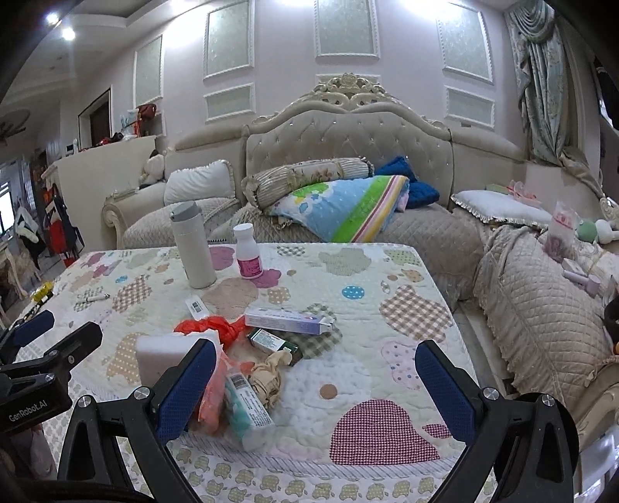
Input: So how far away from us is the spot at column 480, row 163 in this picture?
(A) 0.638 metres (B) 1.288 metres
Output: (B) 1.288 metres
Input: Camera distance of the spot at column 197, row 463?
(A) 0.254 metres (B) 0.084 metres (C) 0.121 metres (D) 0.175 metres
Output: (D) 0.175 metres
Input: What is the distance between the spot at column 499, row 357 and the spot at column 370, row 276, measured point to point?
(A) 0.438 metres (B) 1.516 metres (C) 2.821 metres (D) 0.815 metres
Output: (D) 0.815 metres
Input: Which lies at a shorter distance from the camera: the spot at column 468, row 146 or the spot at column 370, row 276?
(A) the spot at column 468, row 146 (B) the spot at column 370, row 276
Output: (B) the spot at column 370, row 276
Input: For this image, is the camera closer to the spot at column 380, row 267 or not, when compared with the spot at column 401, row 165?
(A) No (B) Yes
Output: (B) Yes
